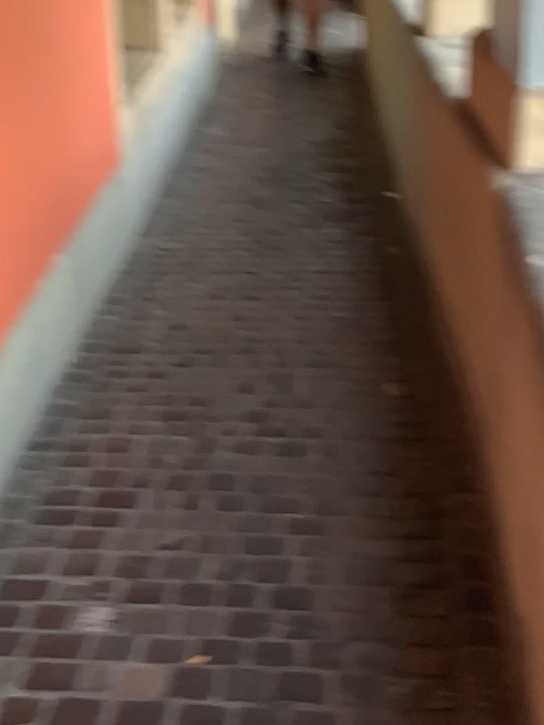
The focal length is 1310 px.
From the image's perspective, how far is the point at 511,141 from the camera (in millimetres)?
2870

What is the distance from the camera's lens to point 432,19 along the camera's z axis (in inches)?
177

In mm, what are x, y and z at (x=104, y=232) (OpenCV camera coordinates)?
(-604, -471, 4680)

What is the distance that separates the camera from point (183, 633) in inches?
96.5

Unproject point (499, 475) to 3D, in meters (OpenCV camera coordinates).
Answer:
(0.40, 0.20, 2.32)

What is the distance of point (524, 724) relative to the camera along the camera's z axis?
2063mm

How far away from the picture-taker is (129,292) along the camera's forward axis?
4196 millimetres

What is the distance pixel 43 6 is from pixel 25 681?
2.05 metres

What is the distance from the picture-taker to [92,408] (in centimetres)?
339

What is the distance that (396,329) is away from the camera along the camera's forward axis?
3.89 m

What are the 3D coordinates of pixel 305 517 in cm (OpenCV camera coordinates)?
(7, 34, 287)

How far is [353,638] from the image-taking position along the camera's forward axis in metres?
2.43

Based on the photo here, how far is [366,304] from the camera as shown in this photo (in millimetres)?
4097
